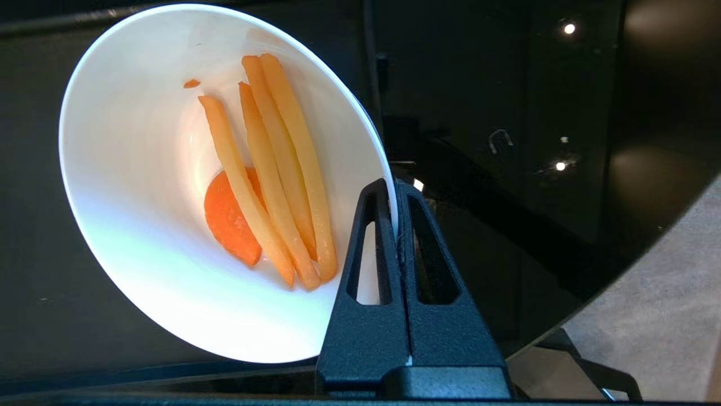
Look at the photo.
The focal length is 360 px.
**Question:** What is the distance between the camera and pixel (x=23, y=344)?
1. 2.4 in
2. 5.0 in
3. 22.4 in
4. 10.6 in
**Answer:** 4.

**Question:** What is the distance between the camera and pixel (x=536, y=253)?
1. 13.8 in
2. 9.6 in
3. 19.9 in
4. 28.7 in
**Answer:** 2.

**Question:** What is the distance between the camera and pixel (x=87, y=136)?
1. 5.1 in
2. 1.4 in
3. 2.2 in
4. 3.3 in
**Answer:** 1.

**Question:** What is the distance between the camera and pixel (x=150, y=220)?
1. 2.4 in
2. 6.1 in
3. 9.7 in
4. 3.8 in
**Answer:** 2.

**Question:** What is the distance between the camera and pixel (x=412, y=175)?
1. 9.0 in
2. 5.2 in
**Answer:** 1.

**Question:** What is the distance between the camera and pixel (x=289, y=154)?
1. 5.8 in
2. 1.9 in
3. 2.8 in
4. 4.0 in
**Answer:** 1.

